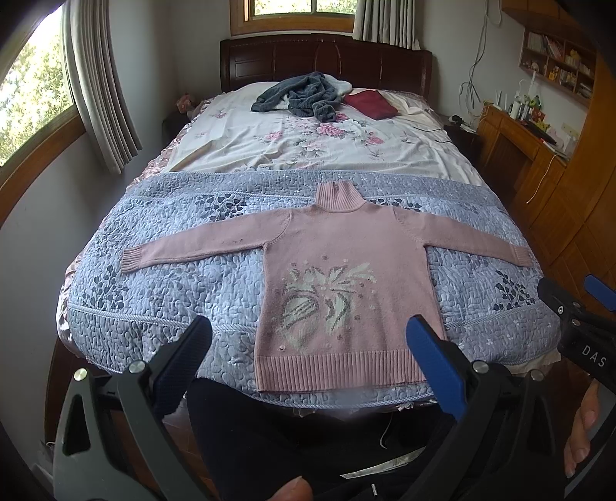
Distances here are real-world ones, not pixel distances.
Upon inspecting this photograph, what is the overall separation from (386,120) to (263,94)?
32.14 inches

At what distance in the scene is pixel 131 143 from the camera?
1073mm

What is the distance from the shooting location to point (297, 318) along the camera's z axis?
49.8 cm

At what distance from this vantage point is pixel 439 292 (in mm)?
531

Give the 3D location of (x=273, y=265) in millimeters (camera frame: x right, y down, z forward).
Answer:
(-88, 32, 583)

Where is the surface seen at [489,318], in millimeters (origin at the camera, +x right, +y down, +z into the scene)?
(479, 175, 474)

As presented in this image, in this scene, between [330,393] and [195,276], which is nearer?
[330,393]

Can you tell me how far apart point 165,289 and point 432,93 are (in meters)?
2.49

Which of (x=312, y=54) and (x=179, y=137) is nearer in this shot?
(x=179, y=137)

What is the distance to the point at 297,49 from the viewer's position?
1381 millimetres

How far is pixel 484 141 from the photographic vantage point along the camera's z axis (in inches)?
67.83

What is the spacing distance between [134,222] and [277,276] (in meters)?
0.57

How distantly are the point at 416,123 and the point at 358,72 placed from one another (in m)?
0.72

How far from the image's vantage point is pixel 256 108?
1.28 meters

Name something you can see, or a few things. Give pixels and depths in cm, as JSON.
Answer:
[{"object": "bed", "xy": [116, 308], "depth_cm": 44.8}, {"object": "pink sweater", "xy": [347, 246], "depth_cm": 64.5}]

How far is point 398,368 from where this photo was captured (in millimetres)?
430

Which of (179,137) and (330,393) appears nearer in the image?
(330,393)

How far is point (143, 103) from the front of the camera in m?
1.19
